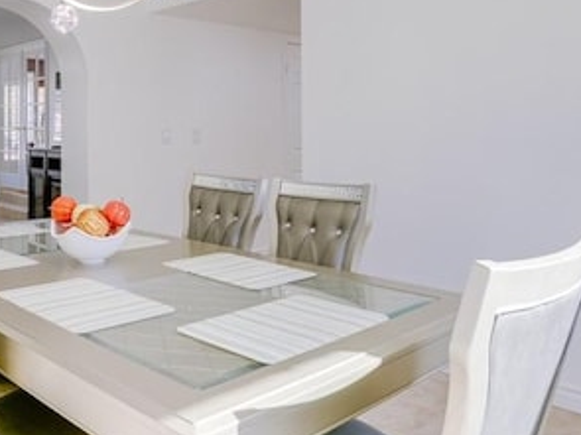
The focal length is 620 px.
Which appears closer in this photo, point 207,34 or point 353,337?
point 353,337

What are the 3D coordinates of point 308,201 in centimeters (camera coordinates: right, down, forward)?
(6, -7, 246)

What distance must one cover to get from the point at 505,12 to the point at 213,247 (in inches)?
69.8

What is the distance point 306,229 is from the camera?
244 centimetres

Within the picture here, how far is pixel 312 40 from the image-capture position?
370cm

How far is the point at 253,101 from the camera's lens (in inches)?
218

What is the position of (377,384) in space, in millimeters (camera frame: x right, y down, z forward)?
(160, 323, 1314)

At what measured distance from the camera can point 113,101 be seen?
4452 mm

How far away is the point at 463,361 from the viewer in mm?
903

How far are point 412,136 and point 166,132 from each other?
222 centimetres

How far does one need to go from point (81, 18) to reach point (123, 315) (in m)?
3.40

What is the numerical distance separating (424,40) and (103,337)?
2.51m

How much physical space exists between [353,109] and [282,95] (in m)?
2.37

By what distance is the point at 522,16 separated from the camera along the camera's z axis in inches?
115

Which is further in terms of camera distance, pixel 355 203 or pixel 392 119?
pixel 392 119

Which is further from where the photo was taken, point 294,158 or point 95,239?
point 294,158

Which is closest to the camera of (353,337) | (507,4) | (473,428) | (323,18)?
(473,428)

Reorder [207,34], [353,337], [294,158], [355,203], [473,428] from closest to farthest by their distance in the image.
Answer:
[473,428] < [353,337] < [355,203] < [207,34] < [294,158]

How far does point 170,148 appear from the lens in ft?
16.0

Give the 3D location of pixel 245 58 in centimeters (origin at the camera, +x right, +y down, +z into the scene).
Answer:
(-41, -143, 544)

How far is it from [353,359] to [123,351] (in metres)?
0.45

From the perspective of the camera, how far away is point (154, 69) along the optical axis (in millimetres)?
4704

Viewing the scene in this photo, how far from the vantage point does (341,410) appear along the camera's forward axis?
4.05 feet
